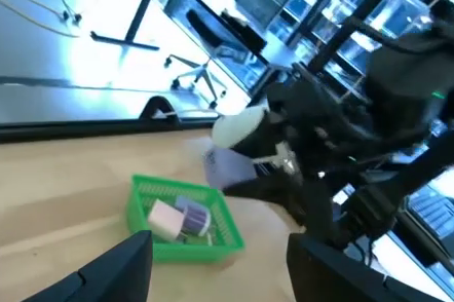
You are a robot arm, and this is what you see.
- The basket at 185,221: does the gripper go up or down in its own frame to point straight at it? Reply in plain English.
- Move the gripper down.
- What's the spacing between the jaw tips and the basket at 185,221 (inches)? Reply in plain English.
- 13.1 inches away.
